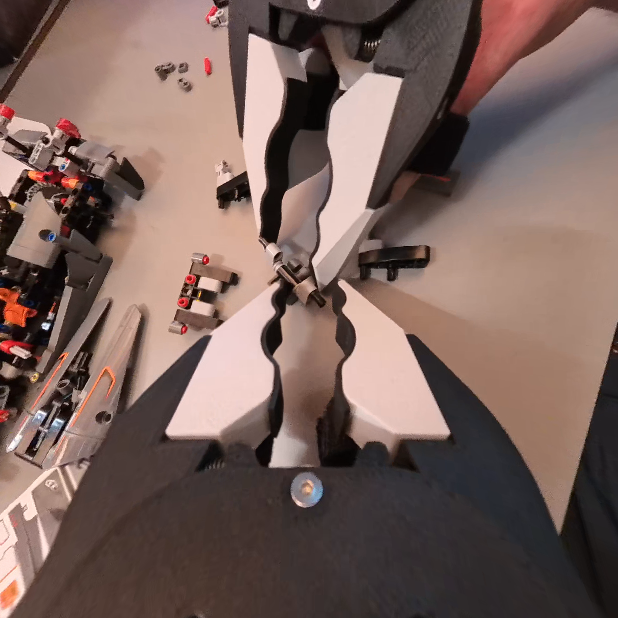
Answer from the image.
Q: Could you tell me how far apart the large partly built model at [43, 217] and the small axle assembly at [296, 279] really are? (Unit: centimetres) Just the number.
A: 17.4
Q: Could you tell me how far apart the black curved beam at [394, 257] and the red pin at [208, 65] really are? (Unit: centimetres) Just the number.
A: 24.5
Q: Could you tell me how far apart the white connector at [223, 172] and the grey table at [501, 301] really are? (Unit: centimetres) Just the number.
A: 20.5
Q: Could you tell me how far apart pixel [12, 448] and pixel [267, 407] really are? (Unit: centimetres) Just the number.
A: 20.4
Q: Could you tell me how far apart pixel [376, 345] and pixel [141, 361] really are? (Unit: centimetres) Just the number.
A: 17.1
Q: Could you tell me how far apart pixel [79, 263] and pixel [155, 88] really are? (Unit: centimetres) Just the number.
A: 18.5
